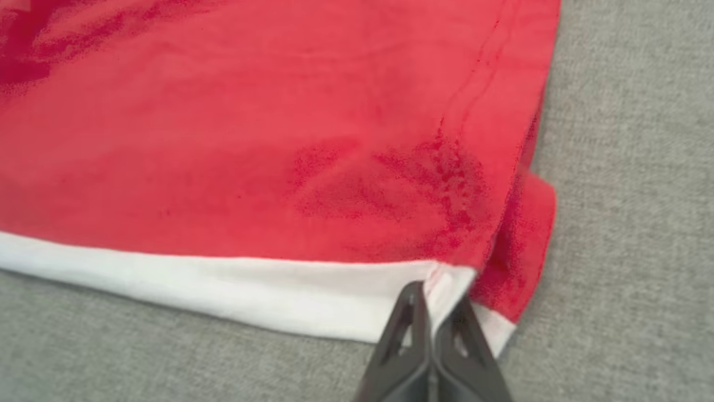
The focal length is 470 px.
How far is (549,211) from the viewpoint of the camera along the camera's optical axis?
99 mm

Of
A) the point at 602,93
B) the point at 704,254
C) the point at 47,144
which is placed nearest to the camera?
the point at 704,254

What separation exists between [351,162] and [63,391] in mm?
93

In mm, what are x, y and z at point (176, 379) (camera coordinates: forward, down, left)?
(110, 41, 42)

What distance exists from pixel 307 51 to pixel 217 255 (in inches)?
2.97

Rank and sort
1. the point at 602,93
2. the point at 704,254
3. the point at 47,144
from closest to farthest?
the point at 704,254 → the point at 602,93 → the point at 47,144

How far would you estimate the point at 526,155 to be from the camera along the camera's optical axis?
0.110 meters

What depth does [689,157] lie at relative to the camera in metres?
0.101

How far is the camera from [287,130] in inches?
5.51

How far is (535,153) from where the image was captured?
0.114 metres

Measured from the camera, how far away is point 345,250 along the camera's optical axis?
0.111 m

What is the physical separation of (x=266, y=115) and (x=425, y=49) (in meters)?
0.051

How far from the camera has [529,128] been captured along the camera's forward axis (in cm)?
11.3

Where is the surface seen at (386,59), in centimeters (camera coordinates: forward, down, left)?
(14.3, -4.1, -0.9)

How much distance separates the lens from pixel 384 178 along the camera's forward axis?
0.114 m

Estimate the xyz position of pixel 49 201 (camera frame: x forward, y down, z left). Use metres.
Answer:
(0.155, 0.001, 0.094)

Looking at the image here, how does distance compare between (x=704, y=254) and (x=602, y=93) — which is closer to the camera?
(x=704, y=254)

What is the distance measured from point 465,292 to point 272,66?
0.107 metres

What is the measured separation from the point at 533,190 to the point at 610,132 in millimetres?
29

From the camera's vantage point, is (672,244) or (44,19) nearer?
(672,244)

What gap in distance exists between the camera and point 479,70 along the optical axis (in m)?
0.126

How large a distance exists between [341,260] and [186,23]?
13.3 cm

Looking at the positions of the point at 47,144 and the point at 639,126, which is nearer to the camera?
the point at 639,126
